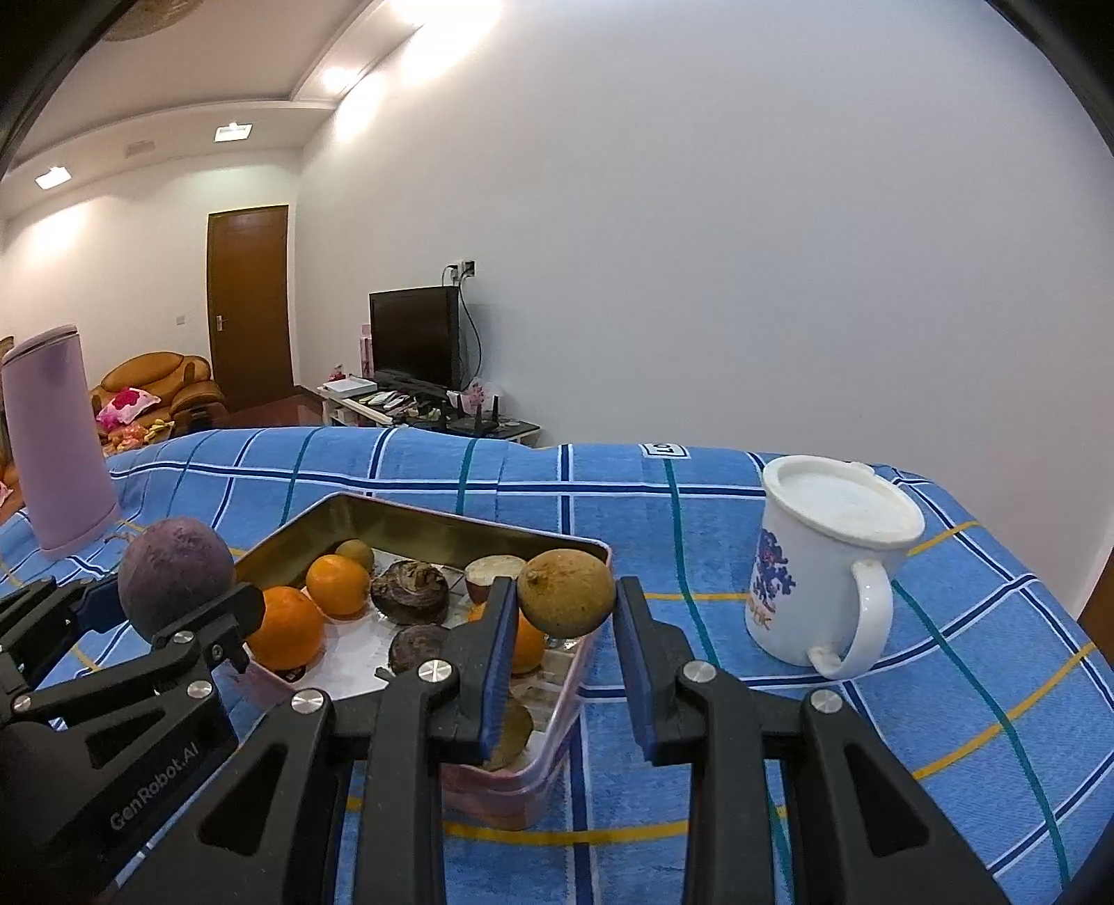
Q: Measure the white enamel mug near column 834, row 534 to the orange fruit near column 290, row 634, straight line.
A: Just about 26.6 cm.
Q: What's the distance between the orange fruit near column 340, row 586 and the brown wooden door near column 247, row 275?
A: 462.1 cm
